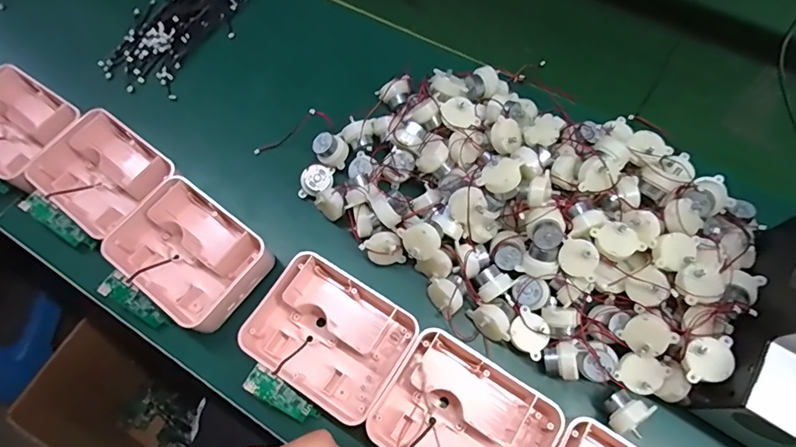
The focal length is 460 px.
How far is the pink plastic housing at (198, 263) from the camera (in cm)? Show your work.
Edge pixels: (138, 207), (243, 301)
Physical size ≈ 13.2 cm
Size in the image = √((243 − 138)² + (301 − 207)²) = 141 px
Distance from the camera = focal length × physical size / size in the image = 460 × 13.2 / 141 = 43.1 cm
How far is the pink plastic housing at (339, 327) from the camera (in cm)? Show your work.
Edge pixels: (265, 295), (389, 379)
Physical size ≈ 12.9 cm
Size in the image = √((389 − 265)² + (379 − 295)²) = 150 px
Distance from the camera = focal length × physical size / size in the image = 460 × 12.9 / 150 = 39.6 cm
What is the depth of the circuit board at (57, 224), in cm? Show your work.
Edge pixels: (25, 198), (94, 248)
Physical size ≈ 8.4 cm
Size in the image = √((94 − 25)² + (248 − 198)²) = 85 px
Distance from the camera = focal length × physical size / size in the image = 460 × 8.4 / 85 = 45.5 cm
